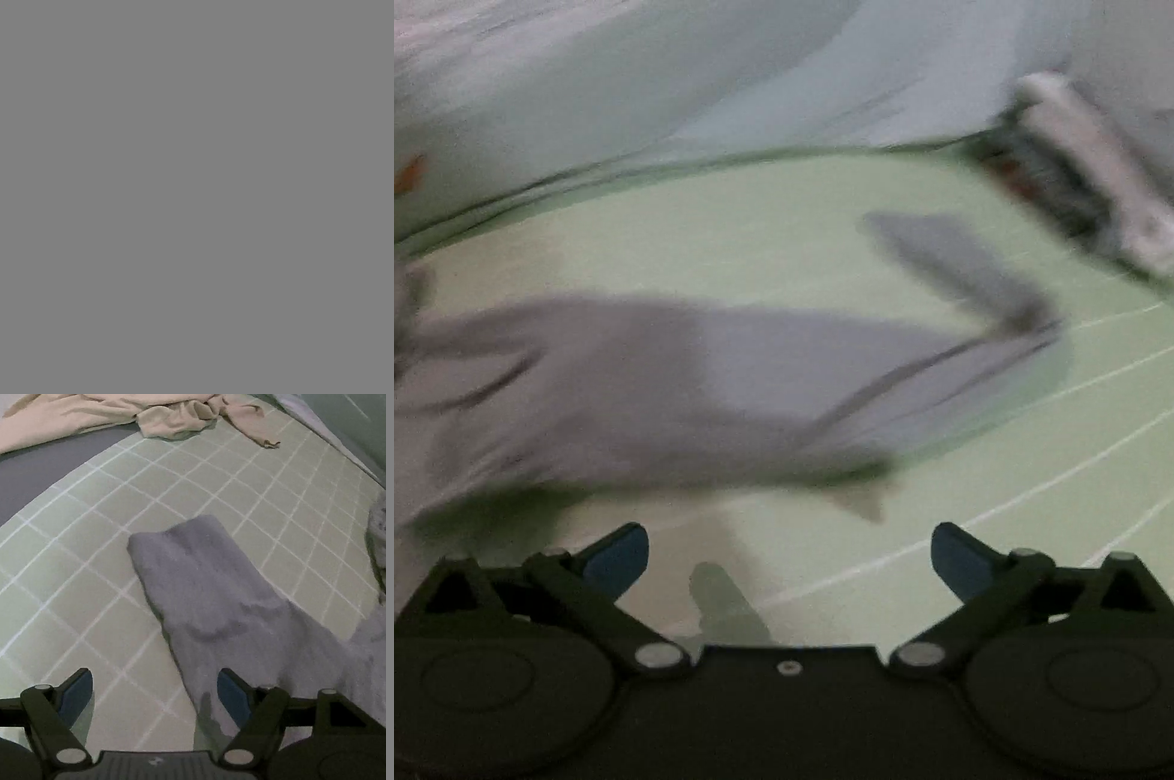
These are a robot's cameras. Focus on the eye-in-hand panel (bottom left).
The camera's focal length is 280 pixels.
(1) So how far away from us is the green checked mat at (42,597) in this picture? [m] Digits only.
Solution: 0.186
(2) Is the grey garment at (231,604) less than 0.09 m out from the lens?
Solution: No
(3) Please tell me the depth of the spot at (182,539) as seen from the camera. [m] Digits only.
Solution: 0.237
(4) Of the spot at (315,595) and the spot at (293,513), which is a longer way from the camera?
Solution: spot at (293,513)
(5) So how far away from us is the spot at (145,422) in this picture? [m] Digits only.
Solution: 0.298
